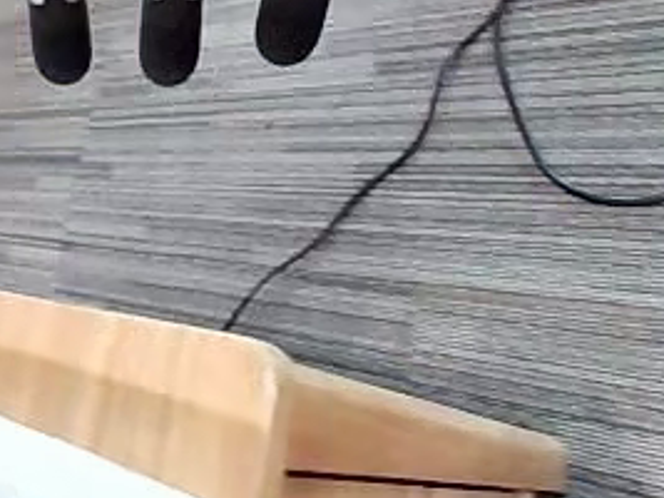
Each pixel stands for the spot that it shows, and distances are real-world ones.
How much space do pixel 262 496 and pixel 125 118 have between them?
820 millimetres

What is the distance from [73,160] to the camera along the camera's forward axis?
3.385 ft

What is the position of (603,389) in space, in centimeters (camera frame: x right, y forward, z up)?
(20.7, 68.6, -11.1)

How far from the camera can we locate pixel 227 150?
91.4 centimetres

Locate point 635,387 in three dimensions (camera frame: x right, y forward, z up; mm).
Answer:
(227, 677, -106)

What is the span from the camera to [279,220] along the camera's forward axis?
2.813 feet

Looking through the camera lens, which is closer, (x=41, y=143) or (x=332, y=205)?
(x=332, y=205)

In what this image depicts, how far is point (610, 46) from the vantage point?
0.76 meters

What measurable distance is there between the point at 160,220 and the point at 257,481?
2.296ft

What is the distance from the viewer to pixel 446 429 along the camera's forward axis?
0.44 metres

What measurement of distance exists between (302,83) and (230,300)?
0.850 feet

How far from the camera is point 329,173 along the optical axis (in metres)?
0.85

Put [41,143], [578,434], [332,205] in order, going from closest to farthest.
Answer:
[578,434], [332,205], [41,143]

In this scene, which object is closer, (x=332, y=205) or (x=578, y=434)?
(x=578, y=434)

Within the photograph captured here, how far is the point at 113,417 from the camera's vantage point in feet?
0.99

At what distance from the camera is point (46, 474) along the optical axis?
0.641 ft

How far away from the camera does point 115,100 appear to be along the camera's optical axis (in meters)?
1.02

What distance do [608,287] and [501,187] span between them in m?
0.13

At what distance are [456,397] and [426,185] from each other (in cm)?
20.4

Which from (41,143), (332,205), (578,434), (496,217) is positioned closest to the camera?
(578,434)

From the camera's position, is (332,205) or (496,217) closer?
(496,217)

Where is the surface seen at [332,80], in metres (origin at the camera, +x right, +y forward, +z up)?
(-0.002, 0.875, 0.186)

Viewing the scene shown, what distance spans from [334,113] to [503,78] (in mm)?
172
